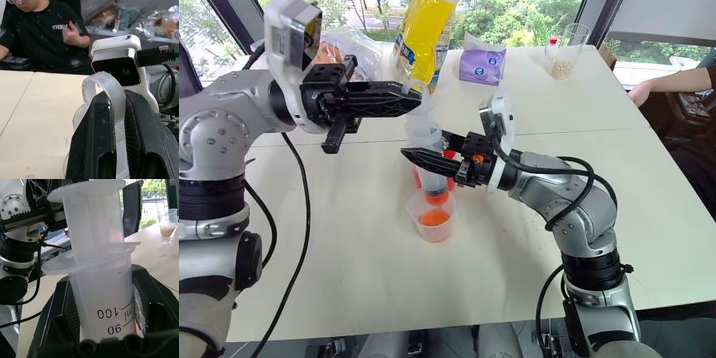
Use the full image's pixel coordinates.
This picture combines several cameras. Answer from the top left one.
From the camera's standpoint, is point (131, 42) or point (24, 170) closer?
point (131, 42)

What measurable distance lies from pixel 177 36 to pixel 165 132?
165.4 cm

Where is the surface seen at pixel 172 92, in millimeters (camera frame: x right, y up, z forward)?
(123, -5, 264)

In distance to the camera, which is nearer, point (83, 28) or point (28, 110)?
point (28, 110)

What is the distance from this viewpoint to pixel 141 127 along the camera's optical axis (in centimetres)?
6.7

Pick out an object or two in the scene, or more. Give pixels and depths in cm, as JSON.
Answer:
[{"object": "white plunger", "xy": [104, 89], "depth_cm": 9.4}]

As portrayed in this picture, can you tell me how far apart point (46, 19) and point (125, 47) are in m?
0.932

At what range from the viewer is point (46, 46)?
1024 millimetres

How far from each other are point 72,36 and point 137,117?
0.998 meters

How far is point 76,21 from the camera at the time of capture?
3.396 feet

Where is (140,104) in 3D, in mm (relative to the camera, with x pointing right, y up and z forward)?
(22, -7, 80)

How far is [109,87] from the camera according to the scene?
9.4 cm

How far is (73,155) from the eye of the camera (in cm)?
6.3

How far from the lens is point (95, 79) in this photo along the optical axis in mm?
101

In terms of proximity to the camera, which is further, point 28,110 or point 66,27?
point 66,27

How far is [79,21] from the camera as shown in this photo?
41.08 inches

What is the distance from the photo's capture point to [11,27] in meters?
1.047

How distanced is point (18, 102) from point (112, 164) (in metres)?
0.504
